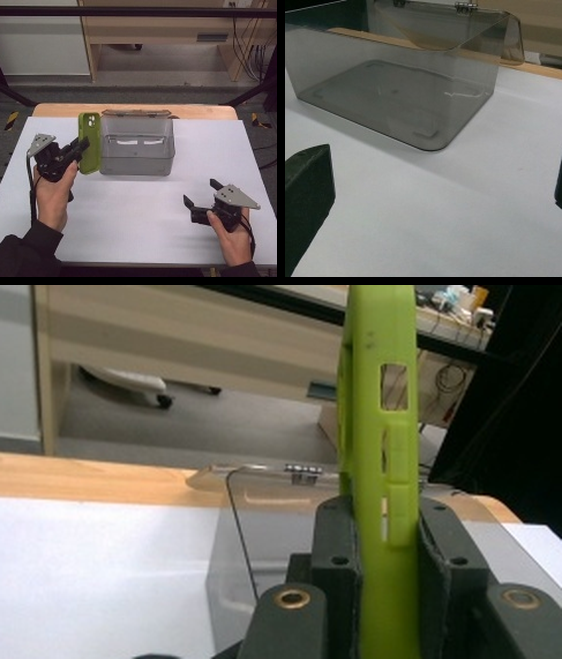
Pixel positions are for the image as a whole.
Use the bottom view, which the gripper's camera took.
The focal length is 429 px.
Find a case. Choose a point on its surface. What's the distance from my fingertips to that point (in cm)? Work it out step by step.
Where the fingertips would meet: pixel (374, 535), depth ≈ 11.4 cm
Case: pixel (379, 478), depth ≈ 9.5 cm
Ahead = object depth - fingertip depth = 9.5 - 11.4 = -1.9 cm
Right of the fingertips ≈ 0.0 cm
Down from the fingertips ≈ -1.4 cm
Straight-line distance = √(ahead² + right² + down²) = √((-1.9)² + 0.0² + (-1.4)²) = 2.4 cm
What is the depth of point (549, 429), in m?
1.50
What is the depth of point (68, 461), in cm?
43.1
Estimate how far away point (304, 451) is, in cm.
197.4
